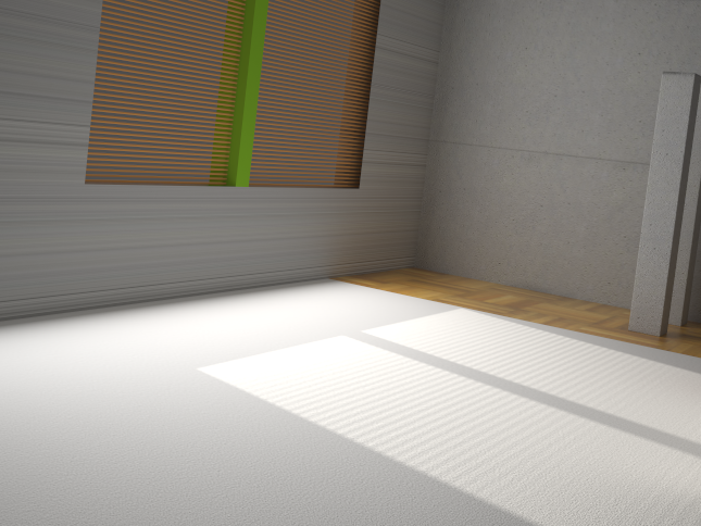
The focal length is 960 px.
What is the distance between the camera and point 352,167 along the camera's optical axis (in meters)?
7.25

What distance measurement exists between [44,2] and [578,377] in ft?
10.4

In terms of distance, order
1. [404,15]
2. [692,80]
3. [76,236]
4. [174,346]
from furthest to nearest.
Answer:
[404,15], [692,80], [76,236], [174,346]

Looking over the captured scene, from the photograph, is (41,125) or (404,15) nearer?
(41,125)

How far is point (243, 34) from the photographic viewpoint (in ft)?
19.1

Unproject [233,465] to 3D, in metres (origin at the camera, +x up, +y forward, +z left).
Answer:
(-0.63, 3.06, 0.37)

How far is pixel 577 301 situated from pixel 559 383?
2822mm

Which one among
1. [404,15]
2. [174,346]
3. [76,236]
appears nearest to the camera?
[174,346]

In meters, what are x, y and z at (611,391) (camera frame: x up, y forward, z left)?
(-0.60, 4.68, -1.23)

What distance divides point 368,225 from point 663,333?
2.28 meters

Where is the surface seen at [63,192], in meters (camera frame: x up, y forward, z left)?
(0.35, 4.72, 1.43)

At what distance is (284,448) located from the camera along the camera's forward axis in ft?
10.8

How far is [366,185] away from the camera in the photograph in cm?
733

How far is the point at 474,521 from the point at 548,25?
546cm

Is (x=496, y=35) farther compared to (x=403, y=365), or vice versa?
(x=496, y=35)

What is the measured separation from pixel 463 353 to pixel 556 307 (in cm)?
214

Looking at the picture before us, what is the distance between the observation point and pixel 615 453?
371 cm

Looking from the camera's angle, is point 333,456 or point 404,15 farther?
point 404,15

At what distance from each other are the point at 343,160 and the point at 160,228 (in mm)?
2348

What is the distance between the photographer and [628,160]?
7.29m

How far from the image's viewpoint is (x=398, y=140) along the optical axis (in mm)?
7644

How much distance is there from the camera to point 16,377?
3.68 metres

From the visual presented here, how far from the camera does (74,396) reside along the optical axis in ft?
11.6
